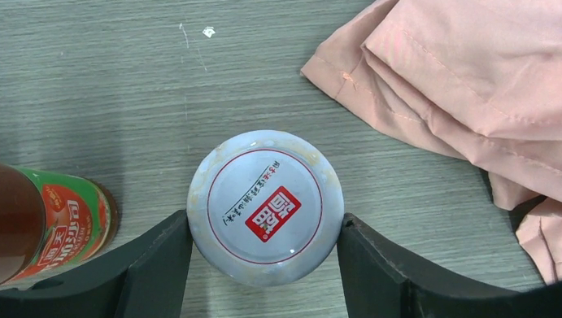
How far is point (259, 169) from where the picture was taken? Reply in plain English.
Relative to the camera, point (259, 169) sits at a depth of 13.7 cm.

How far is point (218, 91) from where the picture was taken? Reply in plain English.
Relative to the camera, point (218, 91) sits at a depth of 24.0 cm.

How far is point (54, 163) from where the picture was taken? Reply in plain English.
Relative to the camera, point (54, 163) sits at a depth of 22.6 cm.

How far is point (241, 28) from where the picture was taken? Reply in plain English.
Relative to the camera, point (241, 28) sits at a depth of 24.7 cm.

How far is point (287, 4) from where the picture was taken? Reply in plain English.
Relative to the camera, point (287, 4) sits at a depth of 25.2 cm.

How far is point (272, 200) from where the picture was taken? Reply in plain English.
Relative to the camera, point (272, 200) sits at a depth of 13.4 cm.

